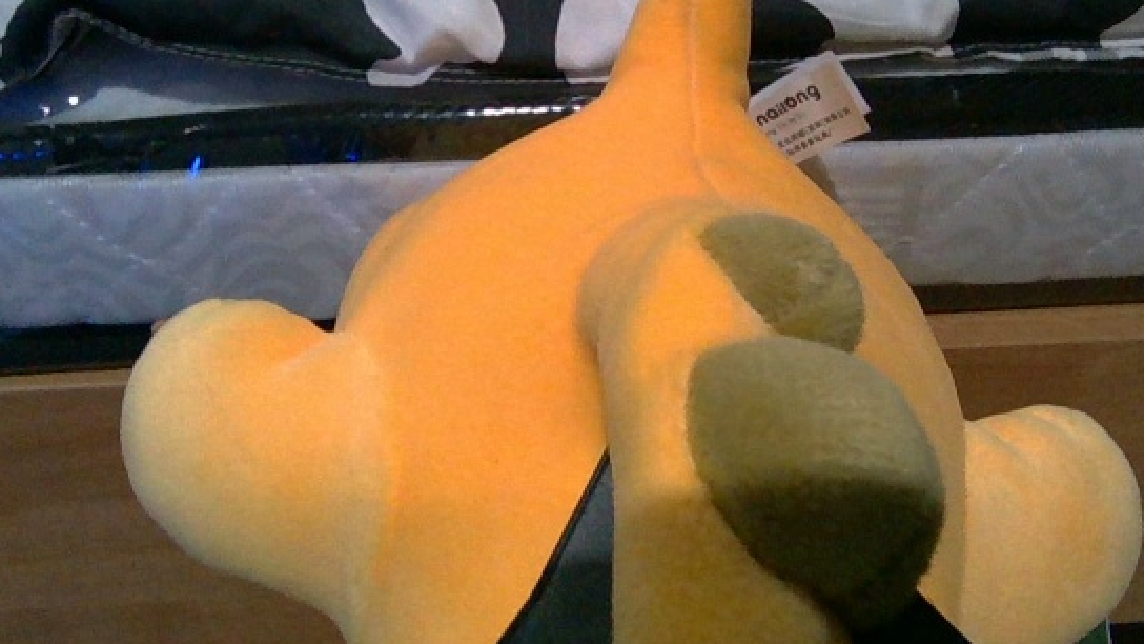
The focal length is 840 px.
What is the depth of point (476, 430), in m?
0.113
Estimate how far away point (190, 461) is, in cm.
12.4
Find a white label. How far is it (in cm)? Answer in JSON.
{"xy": [814, 110], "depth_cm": 22.3}
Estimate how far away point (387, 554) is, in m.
0.112
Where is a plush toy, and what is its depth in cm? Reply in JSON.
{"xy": [631, 285], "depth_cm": 8.0}
